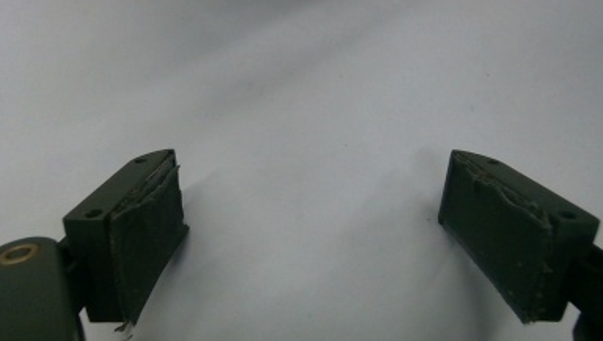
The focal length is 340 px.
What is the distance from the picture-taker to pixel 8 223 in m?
0.099

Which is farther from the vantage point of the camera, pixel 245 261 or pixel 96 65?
pixel 96 65

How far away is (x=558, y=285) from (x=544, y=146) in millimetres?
71

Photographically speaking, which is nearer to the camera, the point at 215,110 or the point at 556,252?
the point at 556,252

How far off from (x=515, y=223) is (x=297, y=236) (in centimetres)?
5.5

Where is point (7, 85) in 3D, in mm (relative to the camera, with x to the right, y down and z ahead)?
(-109, -31, 122)

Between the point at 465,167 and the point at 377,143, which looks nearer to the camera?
the point at 465,167

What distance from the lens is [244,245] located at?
0.099m

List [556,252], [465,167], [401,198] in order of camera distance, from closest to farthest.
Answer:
[556,252], [465,167], [401,198]

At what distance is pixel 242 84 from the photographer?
0.126 metres

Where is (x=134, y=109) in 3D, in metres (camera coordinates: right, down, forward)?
(-0.060, -0.022, 0.119)

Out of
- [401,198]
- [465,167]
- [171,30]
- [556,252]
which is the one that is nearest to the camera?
[556,252]

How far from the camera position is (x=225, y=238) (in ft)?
0.328

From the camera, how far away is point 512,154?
0.117 meters

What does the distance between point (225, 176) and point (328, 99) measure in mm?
46

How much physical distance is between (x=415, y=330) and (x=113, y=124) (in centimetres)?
11.5

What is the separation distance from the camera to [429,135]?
0.389 feet

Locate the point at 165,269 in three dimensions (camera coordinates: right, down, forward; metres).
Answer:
(-0.039, 0.028, 0.095)

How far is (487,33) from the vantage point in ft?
0.465

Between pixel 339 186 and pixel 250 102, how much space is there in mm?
44

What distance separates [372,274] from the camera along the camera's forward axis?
9.7 cm

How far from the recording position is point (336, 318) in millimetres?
91

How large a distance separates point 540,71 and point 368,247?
0.330 feet
